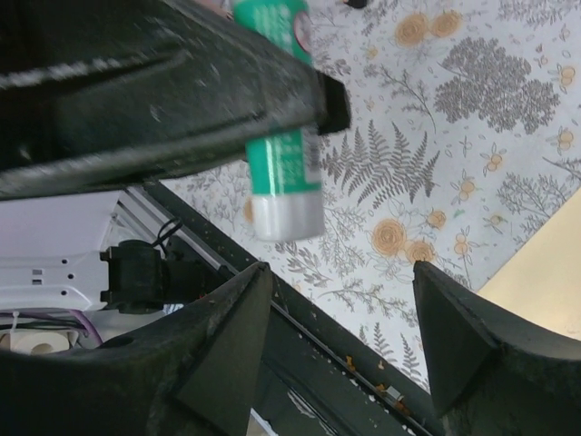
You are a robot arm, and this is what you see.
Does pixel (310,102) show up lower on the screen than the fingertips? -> No.
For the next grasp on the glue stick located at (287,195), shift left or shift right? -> Relative to the end effector, the glue stick located at (287,195) falls on the left.
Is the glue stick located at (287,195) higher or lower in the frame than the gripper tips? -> The glue stick located at (287,195) is higher in the frame.
